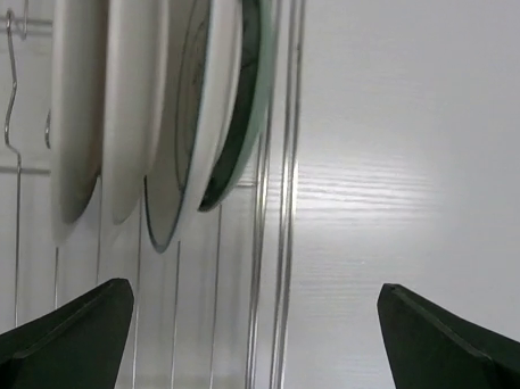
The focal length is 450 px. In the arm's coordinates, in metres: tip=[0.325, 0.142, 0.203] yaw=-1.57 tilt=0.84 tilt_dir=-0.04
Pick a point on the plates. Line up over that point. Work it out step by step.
Plates: at (132, 87)
Going straight down, the gripper lands at: (242, 251)
Error right in the image ≈ -0.046 m
Error up in the image ≈ 0.077 m
Image right, in the arm's axes = (cos(yaw), sin(yaw)) = (cos(-1.57), sin(-1.57)) = (0.001, -1.000)
Image up, in the arm's axes = (-sin(yaw), cos(yaw)) = (1.000, 0.001)
Move = error right × image right + error up × image up = -0.046 × (0.001, -1.000) + 0.077 × (1.000, 0.001) = (0.077, 0.046) m
Target = tip + move = (0.325, 0.142) + (0.077, 0.046) = (0.402, 0.188) m
Distance to move = √(0.077² + 0.046²) = 0.090 m
Lined up before the move (within 0.02 m)? 0.090 ≥ 0.02, so no
